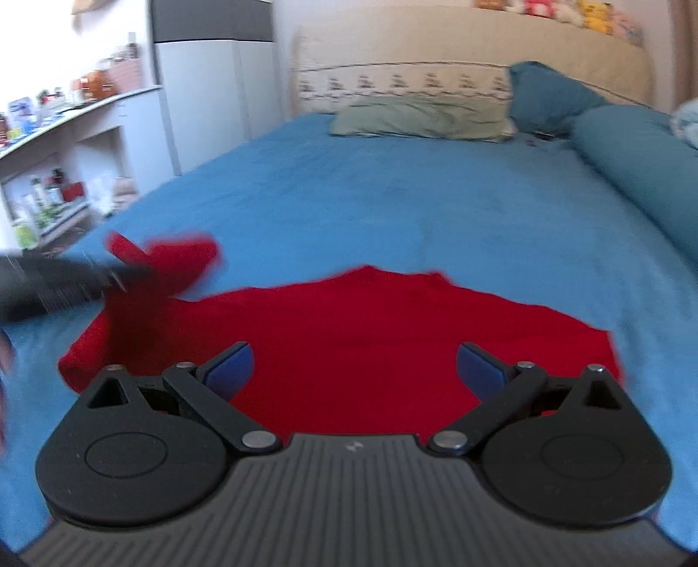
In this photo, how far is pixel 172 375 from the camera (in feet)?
0.259

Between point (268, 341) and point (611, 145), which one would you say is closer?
point (268, 341)

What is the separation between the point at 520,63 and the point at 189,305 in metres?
1.558

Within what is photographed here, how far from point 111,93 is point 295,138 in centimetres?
64.3

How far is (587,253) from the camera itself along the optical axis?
38.3 centimetres

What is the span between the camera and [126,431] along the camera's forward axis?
1.97 inches

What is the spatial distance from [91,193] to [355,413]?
1.206 meters

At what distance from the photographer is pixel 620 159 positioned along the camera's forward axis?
0.575m

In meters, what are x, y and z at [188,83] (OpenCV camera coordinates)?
(-0.570, -0.661, 0.868)

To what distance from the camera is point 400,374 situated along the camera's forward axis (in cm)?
24.4

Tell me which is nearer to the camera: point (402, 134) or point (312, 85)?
point (402, 134)

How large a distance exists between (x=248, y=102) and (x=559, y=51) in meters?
1.503

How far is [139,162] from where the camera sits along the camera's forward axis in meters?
0.739

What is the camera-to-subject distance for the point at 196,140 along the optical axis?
0.990m

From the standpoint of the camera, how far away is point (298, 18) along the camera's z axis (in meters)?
1.326

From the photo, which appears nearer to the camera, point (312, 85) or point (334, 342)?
point (334, 342)

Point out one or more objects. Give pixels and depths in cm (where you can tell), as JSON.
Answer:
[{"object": "beige headboard", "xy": [458, 48], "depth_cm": 115.6}, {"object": "blue bedspread", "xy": [392, 205], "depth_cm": 53.1}, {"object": "cabinet", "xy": [209, 79], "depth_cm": 97.8}, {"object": "rolled blue duvet", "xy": [637, 162]}, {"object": "red garment", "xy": [371, 340], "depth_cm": 27.7}]

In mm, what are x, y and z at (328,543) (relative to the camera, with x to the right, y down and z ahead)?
(-4, 38, 34)
